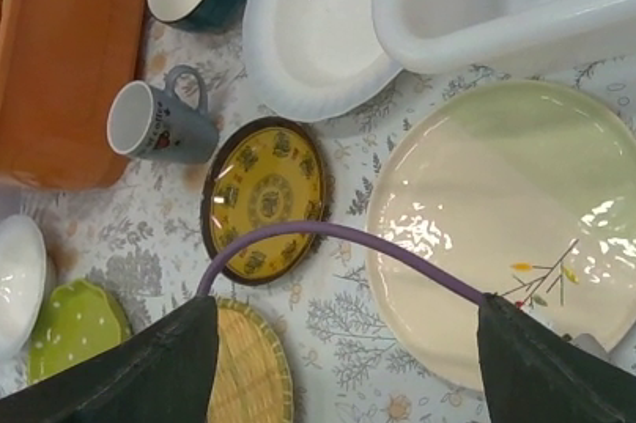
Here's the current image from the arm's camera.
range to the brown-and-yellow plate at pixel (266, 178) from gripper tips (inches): 16.8
